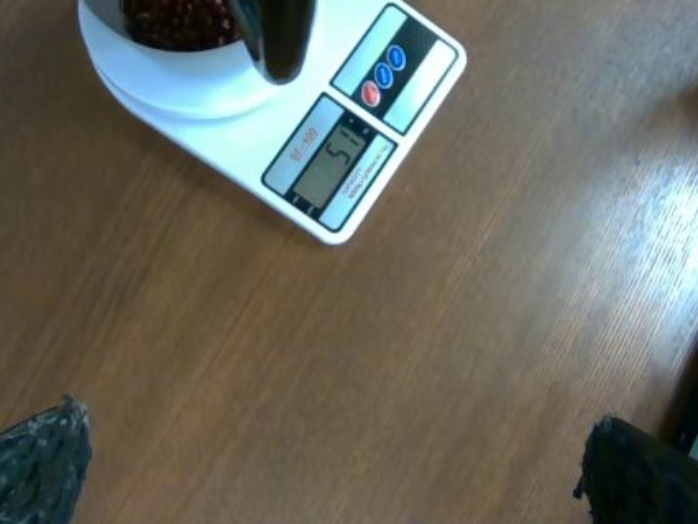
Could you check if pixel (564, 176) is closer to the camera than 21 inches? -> Yes
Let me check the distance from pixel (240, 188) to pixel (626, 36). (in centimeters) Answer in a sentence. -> Pixel (240, 188) and pixel (626, 36) sit about 27.8 centimeters from each other.
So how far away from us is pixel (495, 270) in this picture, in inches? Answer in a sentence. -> Pixel (495, 270) has a depth from the camera of 13.0 inches.
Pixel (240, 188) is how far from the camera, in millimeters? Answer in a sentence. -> Pixel (240, 188) sits 331 millimeters from the camera.
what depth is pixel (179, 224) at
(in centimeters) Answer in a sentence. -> Relative to the camera, pixel (179, 224) sits at a depth of 32.6 centimeters.
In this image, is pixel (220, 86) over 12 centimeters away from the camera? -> Yes
